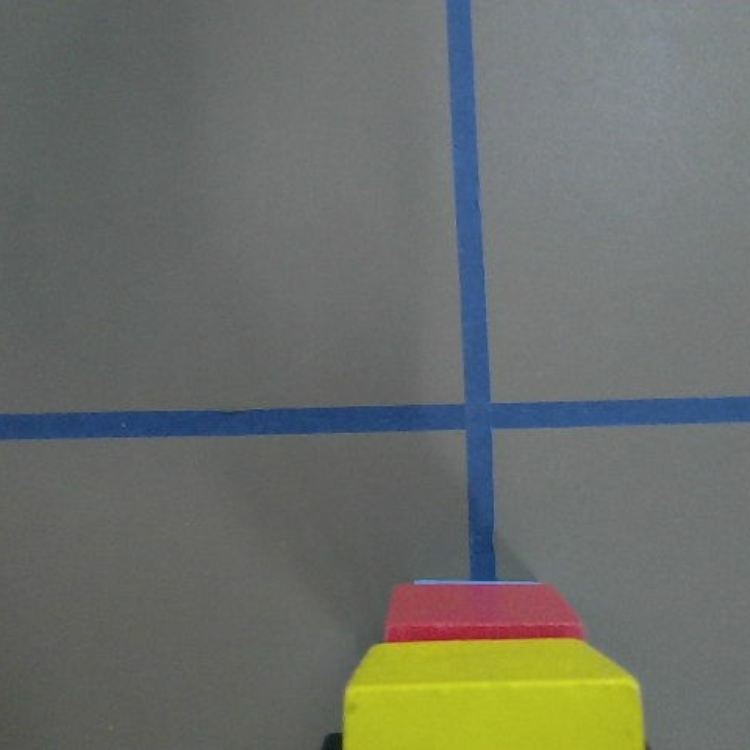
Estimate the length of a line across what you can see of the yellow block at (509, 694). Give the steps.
Actual size ~ 6.0 cm
Edges: (346, 694), (639, 694)
Size in the image = 639 - 346 = 293 px
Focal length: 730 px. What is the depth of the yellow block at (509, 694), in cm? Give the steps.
Distance = focal length * actual size / size in the image = 730 * 6.0 / 293 = 14.9 cm
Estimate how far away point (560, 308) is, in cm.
28.3
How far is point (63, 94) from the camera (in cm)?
29.2
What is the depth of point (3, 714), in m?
0.274
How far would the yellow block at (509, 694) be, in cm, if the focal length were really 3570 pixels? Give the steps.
Distance = focal length * actual size / size in the image = 3570 * 6.0 / 293 = 73.1 cm
